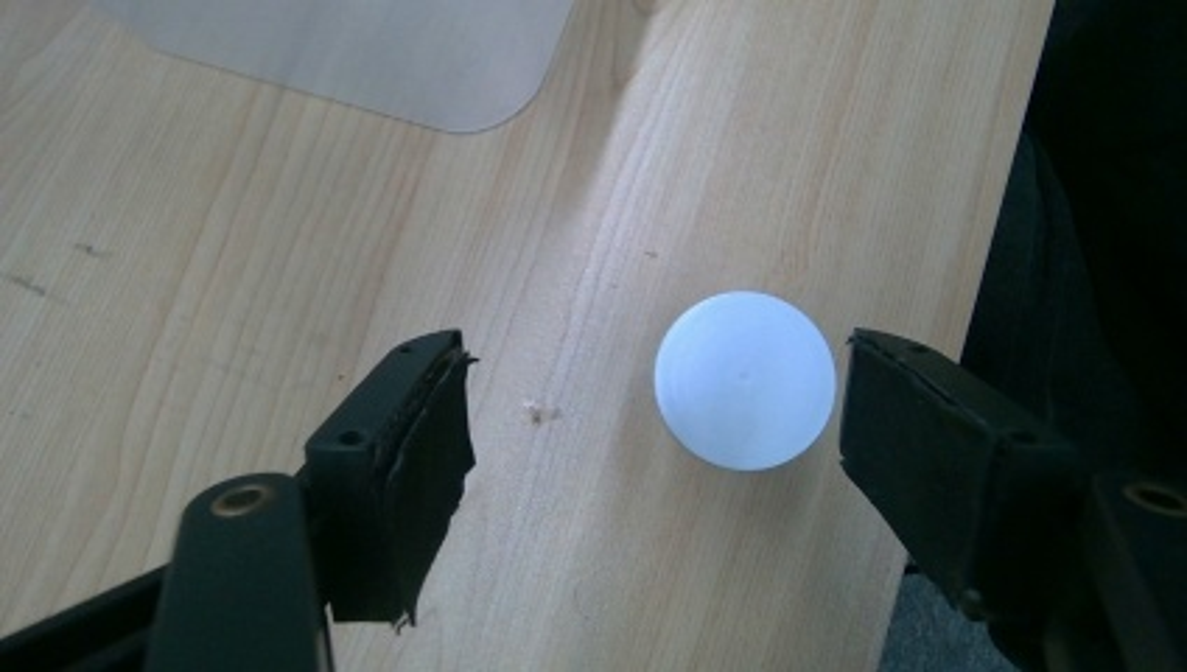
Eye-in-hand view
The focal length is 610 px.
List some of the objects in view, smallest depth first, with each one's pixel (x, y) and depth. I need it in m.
1. white round lid: [746, 379]; 0.138 m
2. translucent plastic sheet: [446, 65]; 0.217 m

